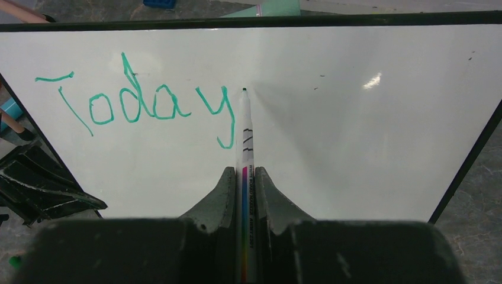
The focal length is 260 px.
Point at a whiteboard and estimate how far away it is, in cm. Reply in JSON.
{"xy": [377, 97], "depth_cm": 18.0}
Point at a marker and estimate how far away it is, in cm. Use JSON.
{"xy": [246, 217], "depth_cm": 10.3}
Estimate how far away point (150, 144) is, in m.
0.26
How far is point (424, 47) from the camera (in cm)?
15.6
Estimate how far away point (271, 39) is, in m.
0.17
